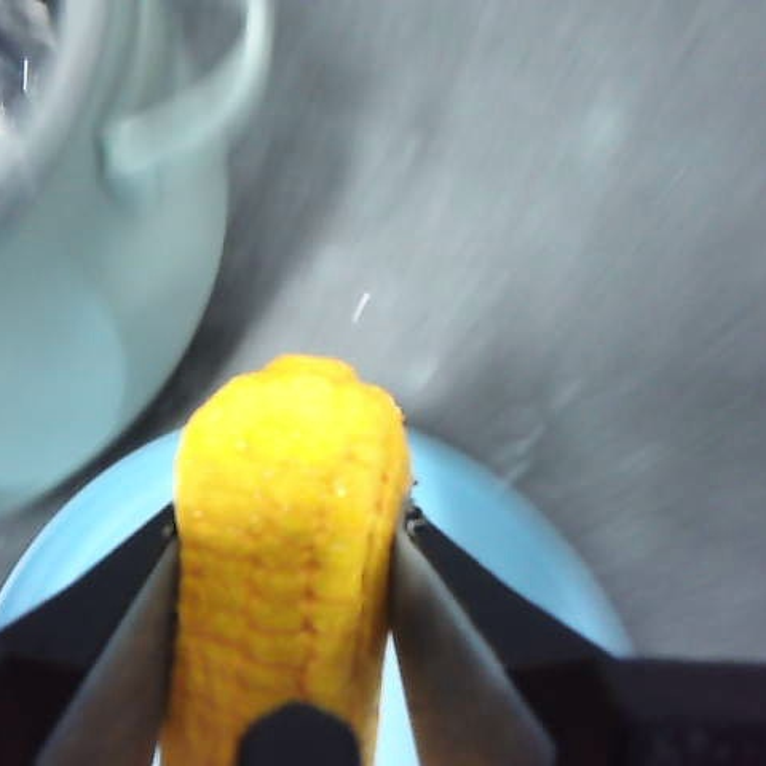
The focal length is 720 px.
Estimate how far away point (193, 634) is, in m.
0.11
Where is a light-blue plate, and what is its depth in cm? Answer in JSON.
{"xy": [477, 511], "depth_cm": 23.0}
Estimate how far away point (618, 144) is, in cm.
28.2
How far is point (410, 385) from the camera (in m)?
0.26
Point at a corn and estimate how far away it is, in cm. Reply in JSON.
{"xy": [294, 479], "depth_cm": 10.4}
